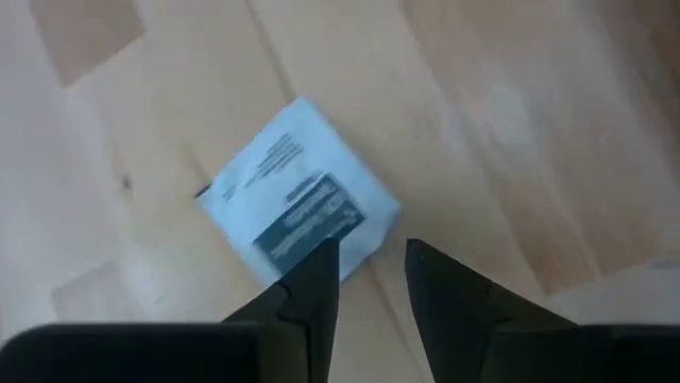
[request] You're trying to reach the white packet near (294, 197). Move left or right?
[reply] Left!
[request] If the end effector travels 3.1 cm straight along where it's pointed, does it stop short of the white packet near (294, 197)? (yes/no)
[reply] no
